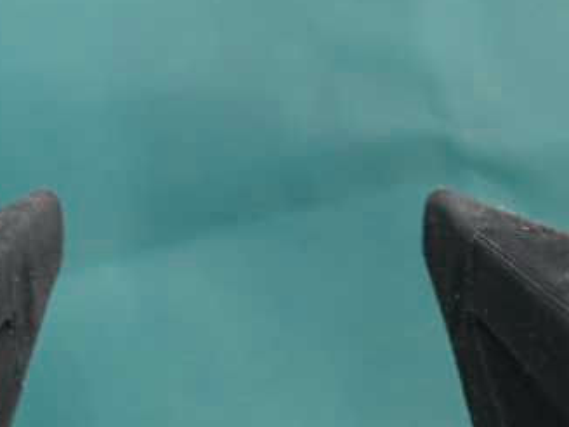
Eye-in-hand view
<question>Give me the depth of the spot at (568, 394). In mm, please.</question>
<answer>103</answer>
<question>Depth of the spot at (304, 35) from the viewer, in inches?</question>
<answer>11</answer>
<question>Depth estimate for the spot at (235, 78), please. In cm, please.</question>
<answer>28</answer>
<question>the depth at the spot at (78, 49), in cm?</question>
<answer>29</answer>
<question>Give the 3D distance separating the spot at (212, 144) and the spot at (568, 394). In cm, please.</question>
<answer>19</answer>
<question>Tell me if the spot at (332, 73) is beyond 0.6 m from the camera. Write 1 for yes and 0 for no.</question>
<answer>0</answer>
